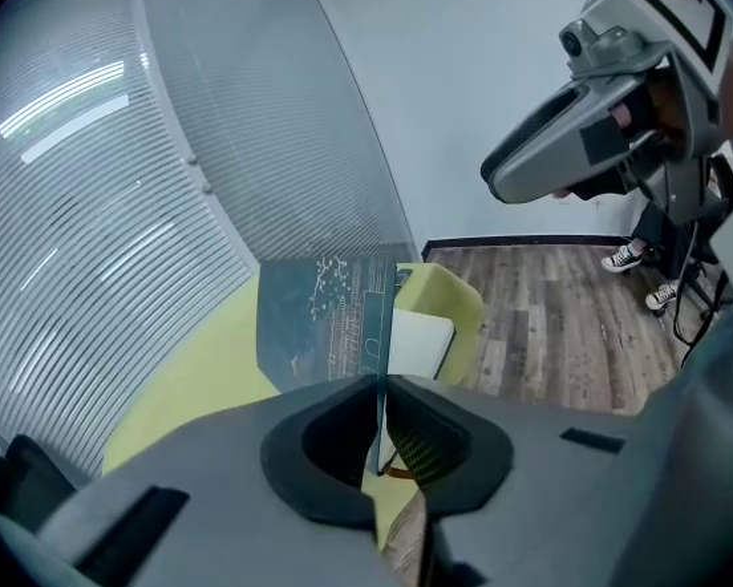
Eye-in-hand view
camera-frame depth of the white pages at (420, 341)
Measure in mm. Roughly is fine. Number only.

180

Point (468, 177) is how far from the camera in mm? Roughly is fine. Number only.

1149

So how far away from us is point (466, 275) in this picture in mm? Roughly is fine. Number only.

1301

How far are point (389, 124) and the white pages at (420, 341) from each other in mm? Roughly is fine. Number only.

1538

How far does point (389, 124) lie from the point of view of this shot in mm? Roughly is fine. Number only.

1111

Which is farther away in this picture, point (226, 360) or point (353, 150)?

point (353, 150)

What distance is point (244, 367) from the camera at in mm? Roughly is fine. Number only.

269

